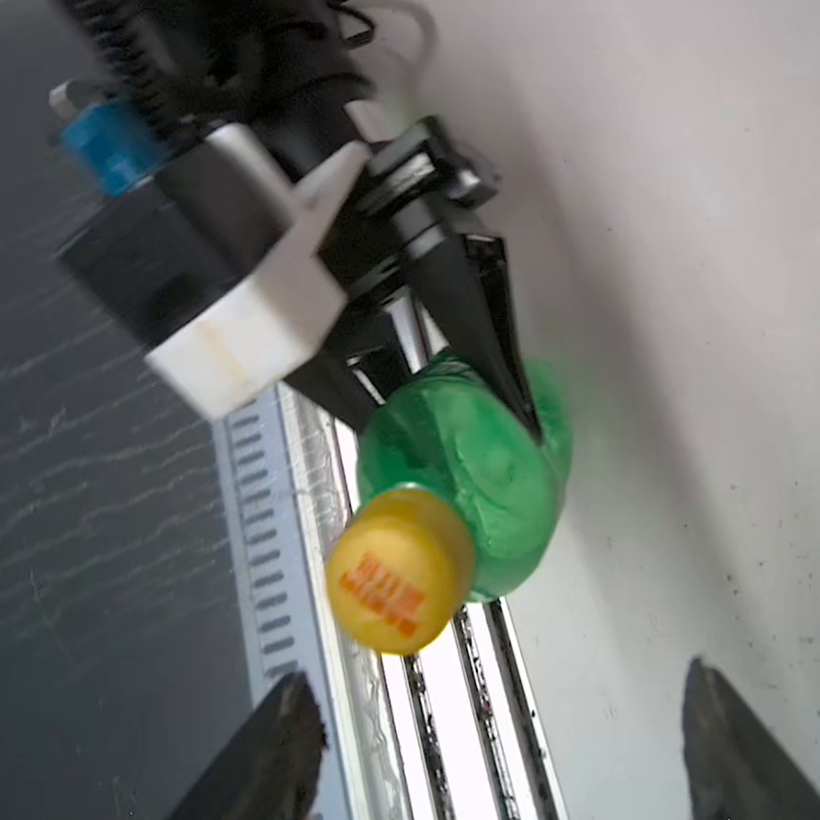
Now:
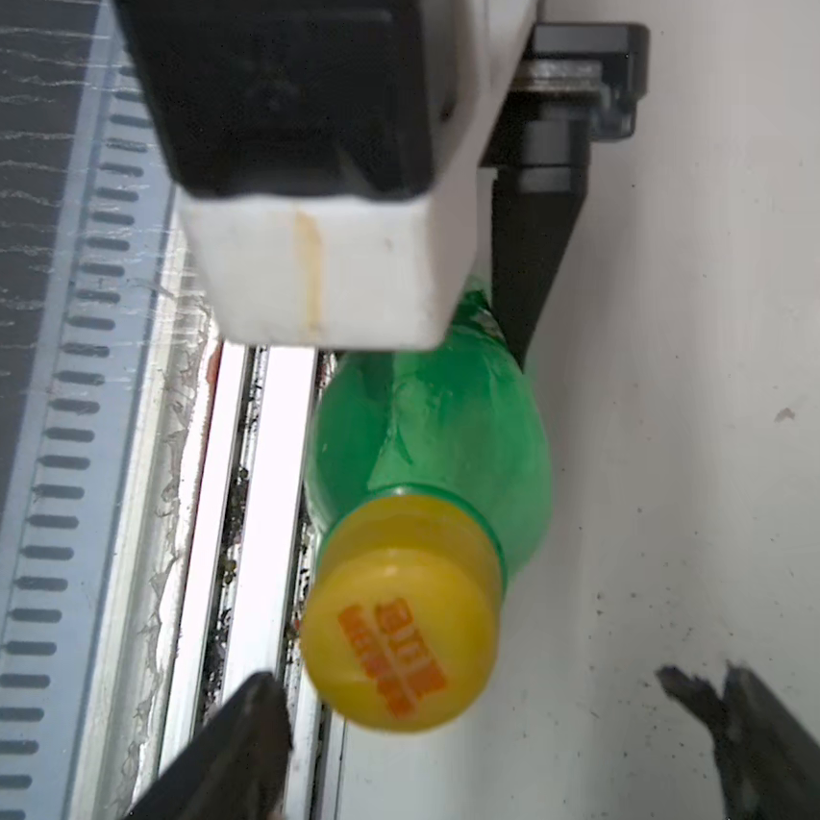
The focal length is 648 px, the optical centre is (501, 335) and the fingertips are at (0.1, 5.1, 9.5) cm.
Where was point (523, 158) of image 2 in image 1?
[404, 240]
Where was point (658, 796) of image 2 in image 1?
out of view
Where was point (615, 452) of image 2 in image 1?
[690, 447]
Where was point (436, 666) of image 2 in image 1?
[411, 587]
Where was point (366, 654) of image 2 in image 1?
[368, 600]
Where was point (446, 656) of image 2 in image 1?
[415, 578]
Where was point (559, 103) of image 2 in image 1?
[418, 194]
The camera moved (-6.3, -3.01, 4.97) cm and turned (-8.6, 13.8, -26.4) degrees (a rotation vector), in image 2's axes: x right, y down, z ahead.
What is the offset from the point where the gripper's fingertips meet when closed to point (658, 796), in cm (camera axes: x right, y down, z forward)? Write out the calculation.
Match in image 1: out of view, so can't triangulate
Estimated depth ~ 29.8 cm
Right of the camera ~ 7.2 cm
Down from the camera ~ 19.8 cm
Offset = (right, down, depth) - fingertips = (7.2, 19.8, 29.8) - (0.1, 5.1, 9.5) = (7.1, 14.7, 20.3) cm
Would closing now pinch that exact spot? no
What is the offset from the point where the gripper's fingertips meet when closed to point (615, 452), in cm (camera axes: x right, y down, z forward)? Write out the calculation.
Match in image 1: (690, 447)
Lens distortion: small
Corrected for the turn = (690, 447) rotated by (8.6, -13.8, 26.4) degrees = (488, 383)
Shift in x = 488 - 615 = -127 px
Pixels from centre = 488 - 501 = -13 px
Depth = (focal length * move right - pixels from centre * move ahead) / shift = (648 * (-6.3) - (-13) * 4.97) / (-127) = (-4082.4 - (-64.61)) / (-127) = -4017.79 / (-127) = 31.6 cm
Right of the camera ~ 5.6 cm
Down from the camera ~ 5.3 cm
Offset = (right, down, depth) - fingertips = (5.6, 5.3, 31.6) - (0.1, 5.1, 9.5) = (5.5, 0.2, 22.1) cm
Would closing now pinch that exact spot? no
